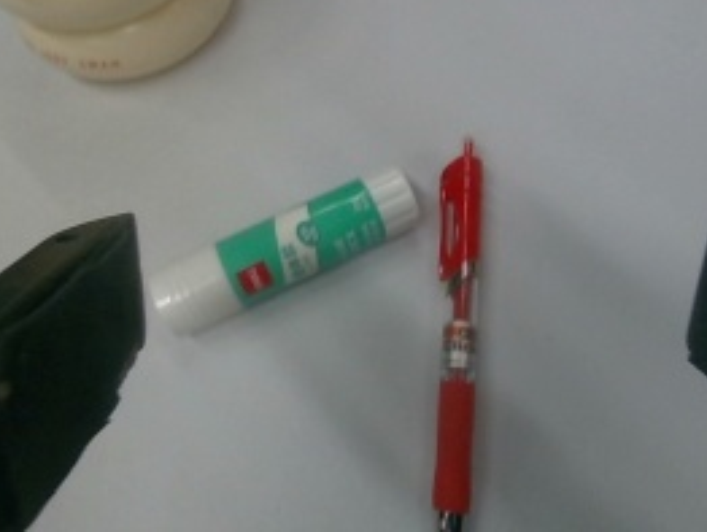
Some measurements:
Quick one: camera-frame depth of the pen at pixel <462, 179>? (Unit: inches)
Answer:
8.9
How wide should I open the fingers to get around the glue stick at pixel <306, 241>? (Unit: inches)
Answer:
0.9
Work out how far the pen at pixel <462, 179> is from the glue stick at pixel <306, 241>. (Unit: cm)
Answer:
6.6
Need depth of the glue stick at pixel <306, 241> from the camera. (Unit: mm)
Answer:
202
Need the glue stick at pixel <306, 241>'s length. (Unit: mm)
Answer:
94
